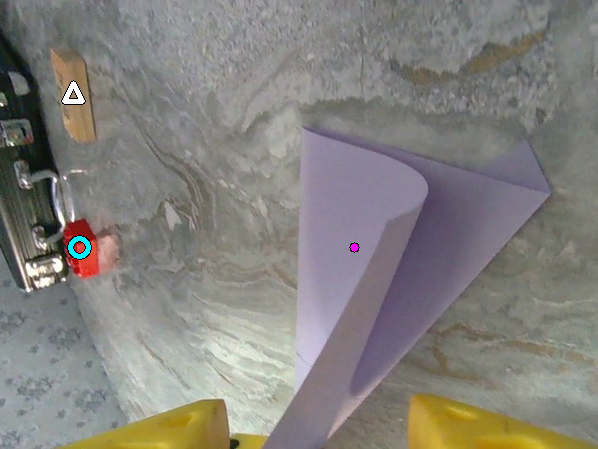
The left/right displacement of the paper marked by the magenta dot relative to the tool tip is 1.4 cm right.
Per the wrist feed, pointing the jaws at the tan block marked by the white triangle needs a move up.
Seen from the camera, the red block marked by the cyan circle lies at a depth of 43.5 cm.
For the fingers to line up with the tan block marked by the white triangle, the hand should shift 17.4 cm left.
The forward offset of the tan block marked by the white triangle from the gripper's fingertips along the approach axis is 25.4 cm.
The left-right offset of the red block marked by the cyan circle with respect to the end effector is 24.4 cm left.
